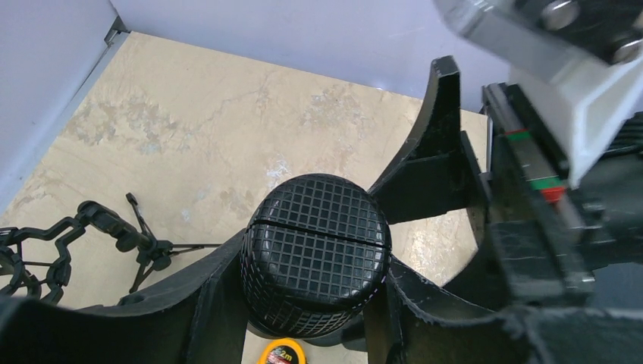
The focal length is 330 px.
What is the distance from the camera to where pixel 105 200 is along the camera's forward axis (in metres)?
0.482

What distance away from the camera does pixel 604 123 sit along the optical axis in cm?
8.8

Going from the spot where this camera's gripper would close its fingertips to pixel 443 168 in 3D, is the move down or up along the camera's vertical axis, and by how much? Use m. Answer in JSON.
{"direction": "up", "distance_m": 0.033}

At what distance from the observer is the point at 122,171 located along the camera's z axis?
503 millimetres

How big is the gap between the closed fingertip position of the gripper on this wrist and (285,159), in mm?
396

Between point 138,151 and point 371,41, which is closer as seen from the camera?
point 138,151

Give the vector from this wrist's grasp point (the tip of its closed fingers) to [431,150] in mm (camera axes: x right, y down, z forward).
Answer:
(65, -43, 29)

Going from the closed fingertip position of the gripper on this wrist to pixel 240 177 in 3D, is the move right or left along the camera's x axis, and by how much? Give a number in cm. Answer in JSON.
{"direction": "left", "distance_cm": 12.7}

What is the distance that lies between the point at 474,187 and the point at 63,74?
2.205ft

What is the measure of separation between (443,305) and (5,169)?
2.155ft

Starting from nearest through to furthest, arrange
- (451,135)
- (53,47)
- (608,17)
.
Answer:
(608,17)
(451,135)
(53,47)

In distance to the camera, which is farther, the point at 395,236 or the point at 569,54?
the point at 395,236

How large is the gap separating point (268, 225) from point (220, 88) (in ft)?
1.835

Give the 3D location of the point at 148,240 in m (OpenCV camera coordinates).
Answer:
(-0.213, 0.066, 0.387)

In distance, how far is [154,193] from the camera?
0.492 m

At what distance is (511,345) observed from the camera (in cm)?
3.3

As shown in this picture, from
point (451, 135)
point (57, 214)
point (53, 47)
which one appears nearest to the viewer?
point (451, 135)

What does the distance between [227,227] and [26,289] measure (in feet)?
0.805

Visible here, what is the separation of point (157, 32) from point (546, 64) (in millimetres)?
737

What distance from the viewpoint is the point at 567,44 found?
0.238 ft

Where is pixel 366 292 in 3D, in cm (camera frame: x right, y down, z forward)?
(1.0, 2.6, 7.7)

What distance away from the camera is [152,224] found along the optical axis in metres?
0.472

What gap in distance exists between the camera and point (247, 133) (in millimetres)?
549

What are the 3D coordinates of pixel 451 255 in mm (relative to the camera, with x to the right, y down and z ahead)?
(188, 107, 489)

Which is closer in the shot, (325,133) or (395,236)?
(395,236)

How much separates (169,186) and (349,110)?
0.327m

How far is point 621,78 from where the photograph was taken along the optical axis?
3.19 inches
